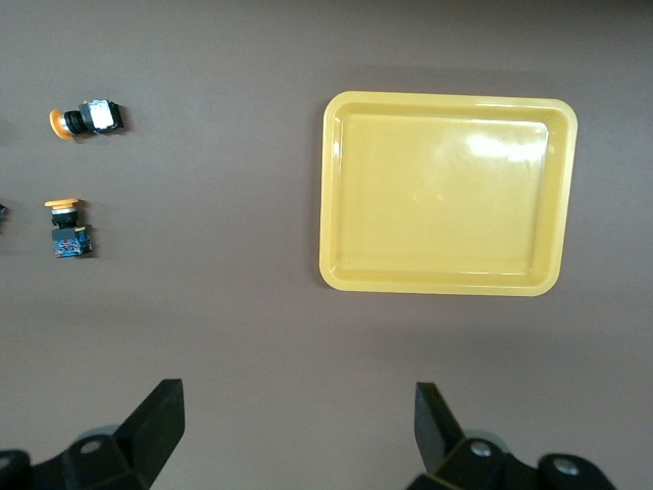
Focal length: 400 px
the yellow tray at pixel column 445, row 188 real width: 33.4 centimeters.
